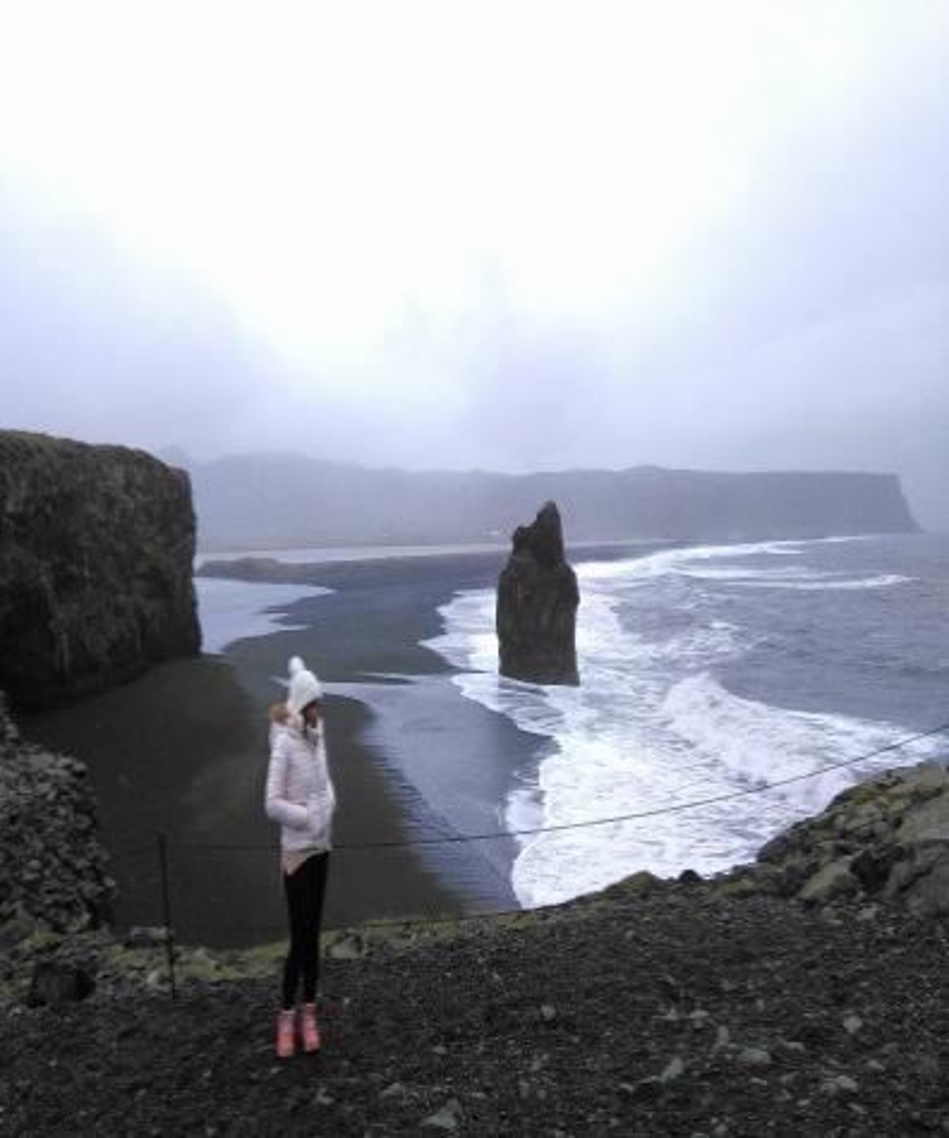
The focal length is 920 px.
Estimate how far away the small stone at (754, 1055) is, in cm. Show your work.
Edges: (737, 1057), (771, 1057)
Actual size ≈ 22.9 cm
Apparent size = 771 - 737 = 34 px
Distance from the camera = focal length · actual size / apparent size = 920 · 22.9 / 34 = 619.6 cm
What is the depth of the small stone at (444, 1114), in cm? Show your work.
Edges: (421, 1122), (462, 1122)
Actual size ≈ 25.1 cm
Apparent size = 462 - 421 = 41 px
Distance from the camera = focal length · actual size / apparent size = 920 · 25.1 / 41 = 563.2 cm
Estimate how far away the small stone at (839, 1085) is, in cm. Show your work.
Edges: (819, 1086), (857, 1083)
Actual size ≈ 23.5 cm
Apparent size = √((857 - 819)² + (1086 - 1083)²) = 38 px
Distance from the camera = focal length · actual size / apparent size = 920 · 23.5 / 38 = 568.9 cm
